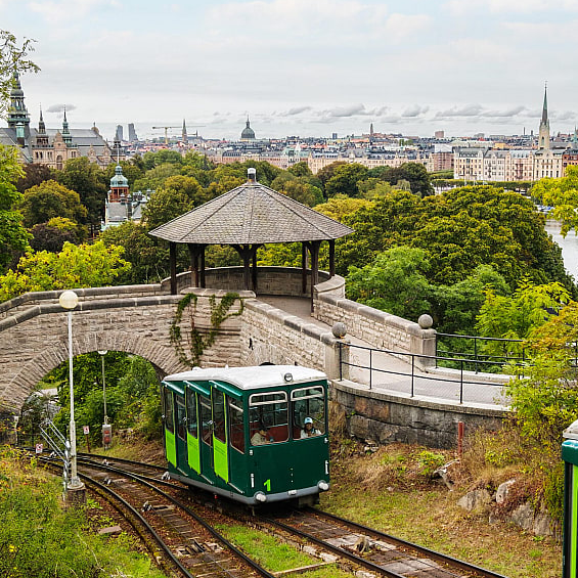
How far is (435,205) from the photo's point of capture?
48934 mm

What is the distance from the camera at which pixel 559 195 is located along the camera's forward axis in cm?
2235

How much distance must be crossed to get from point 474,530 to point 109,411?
2533cm

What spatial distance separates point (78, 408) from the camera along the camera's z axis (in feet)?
124

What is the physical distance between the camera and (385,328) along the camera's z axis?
64.0 feet

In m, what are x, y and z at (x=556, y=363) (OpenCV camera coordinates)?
(3.87, 1.08, 11.94)

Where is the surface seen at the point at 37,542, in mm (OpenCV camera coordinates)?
(-2996, 3021, 9913)

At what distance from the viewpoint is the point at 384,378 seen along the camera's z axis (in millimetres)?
17871

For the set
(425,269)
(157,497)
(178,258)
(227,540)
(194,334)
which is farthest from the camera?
(178,258)

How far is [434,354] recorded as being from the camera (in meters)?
17.8

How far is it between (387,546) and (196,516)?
4.38 m

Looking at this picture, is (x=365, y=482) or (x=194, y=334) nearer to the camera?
(x=365, y=482)

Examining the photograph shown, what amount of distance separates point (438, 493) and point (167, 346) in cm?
1077

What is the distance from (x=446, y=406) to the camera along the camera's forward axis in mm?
15239

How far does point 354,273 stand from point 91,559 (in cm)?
2769

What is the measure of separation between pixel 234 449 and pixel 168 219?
1965 inches

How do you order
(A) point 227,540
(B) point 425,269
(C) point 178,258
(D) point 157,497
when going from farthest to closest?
(C) point 178,258 > (B) point 425,269 > (D) point 157,497 > (A) point 227,540

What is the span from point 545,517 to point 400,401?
4.30 metres

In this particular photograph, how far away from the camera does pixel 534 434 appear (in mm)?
12179

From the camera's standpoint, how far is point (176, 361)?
76.5ft

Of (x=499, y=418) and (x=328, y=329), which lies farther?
(x=328, y=329)

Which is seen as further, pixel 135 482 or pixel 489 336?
pixel 489 336

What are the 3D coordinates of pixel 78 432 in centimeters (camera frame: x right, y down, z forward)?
(-891, 605, 3517)
